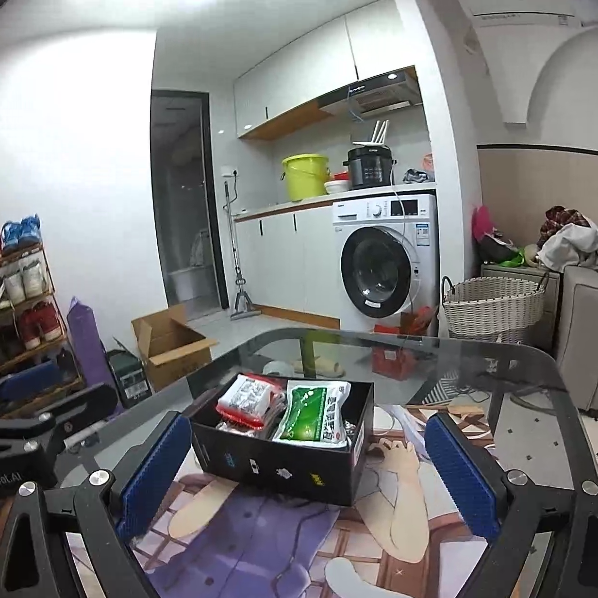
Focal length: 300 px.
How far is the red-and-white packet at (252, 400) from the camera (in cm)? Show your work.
Real span ~ 6.1 cm
Endpoints: (235, 423), (269, 379)
Span in the image = sqrt((269 - 235)**2 + (423 - 379)**2) = 56 px
Distance from the camera = focal length * real span / span in the image = 300 * 6.1 / 56 = 32.7 cm
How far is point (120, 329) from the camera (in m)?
1.36
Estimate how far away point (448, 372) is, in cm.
52.9
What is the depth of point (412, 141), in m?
1.60
